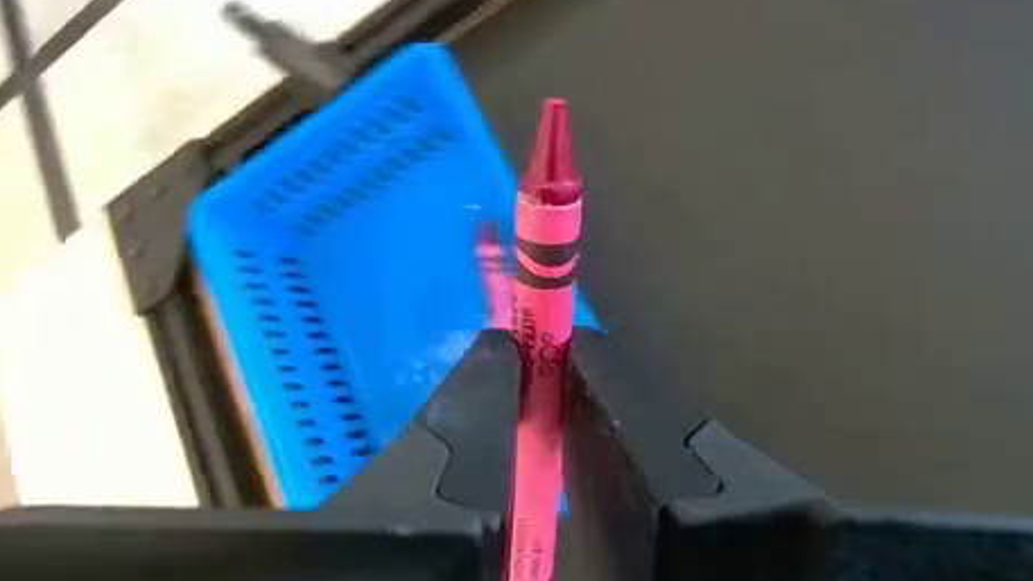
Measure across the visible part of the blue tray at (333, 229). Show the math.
Physical size ≈ 11.6 cm
Edge pixels: (238, 364), (510, 168)
Size in pixels = √((510 − 238)² + (364 − 168)²) = 335 px
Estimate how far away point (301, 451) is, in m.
0.25
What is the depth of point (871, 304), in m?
0.23
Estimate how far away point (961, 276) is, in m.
0.22
